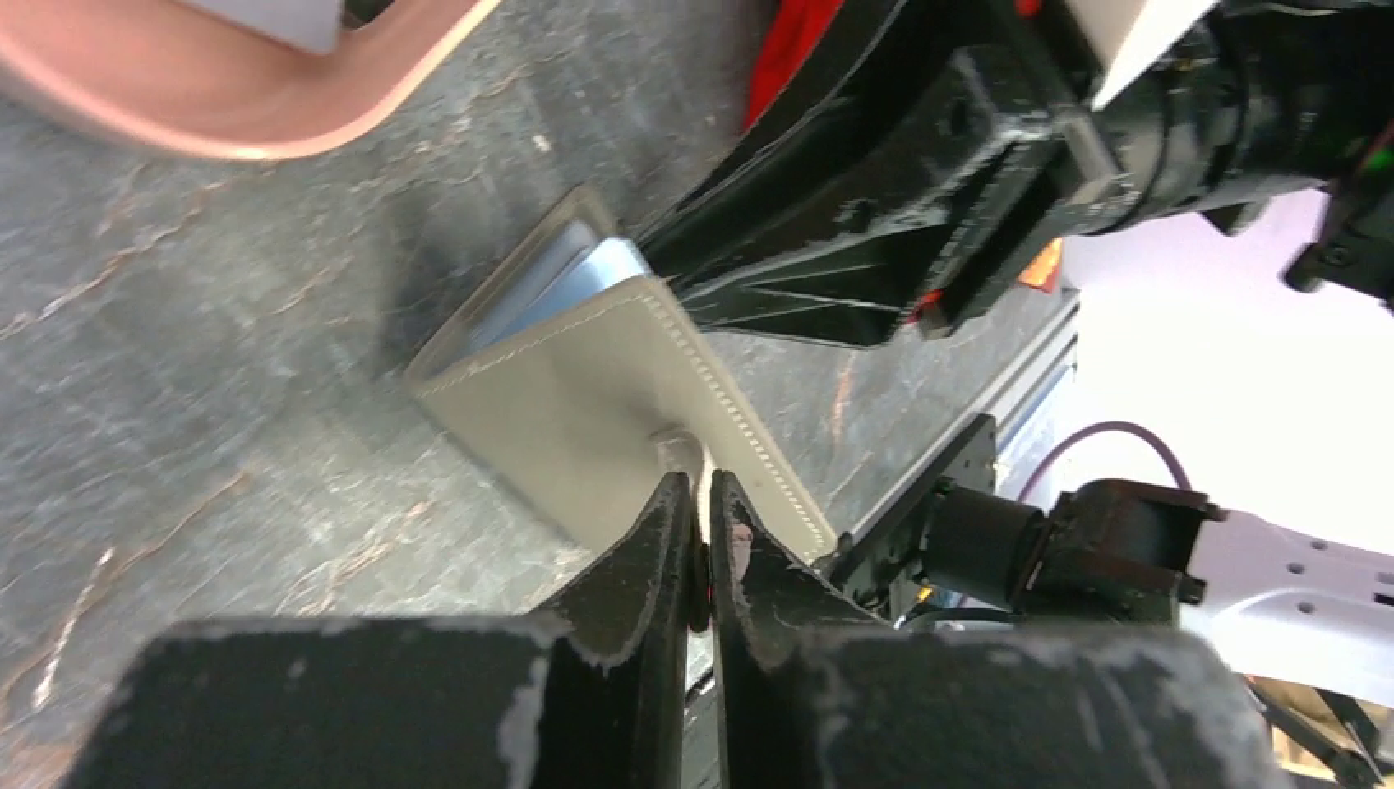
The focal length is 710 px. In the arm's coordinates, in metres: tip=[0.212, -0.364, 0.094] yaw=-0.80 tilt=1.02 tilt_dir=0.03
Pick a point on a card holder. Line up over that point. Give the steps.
Card holder: at (592, 403)
Spot straight below the gripper: (564, 445)
Gap right in the picture ~ 0.001 m
Gap up in the picture ~ 0.013 m
Picture right, in the arm's axes = (cos(yaw), sin(yaw)) = (cos(-0.80), sin(-0.80)) = (0.697, -0.717)
Picture up, in the arm's axes = (-sin(yaw), cos(yaw)) = (0.717, 0.697)
Move = gap right * picture right + gap up * picture up = 0.001 * (0.697, -0.717) + 0.013 * (0.717, 0.697) = (0.010, 0.008) m
Target = tip + move = (0.212, -0.364) + (0.010, 0.008) = (0.222, -0.356) m
Distance to move = sqrt(0.010**2 + 0.008**2) = 0.013 m
Lined up already (within 0.02 m)? 0.013 < 0.02, so yes
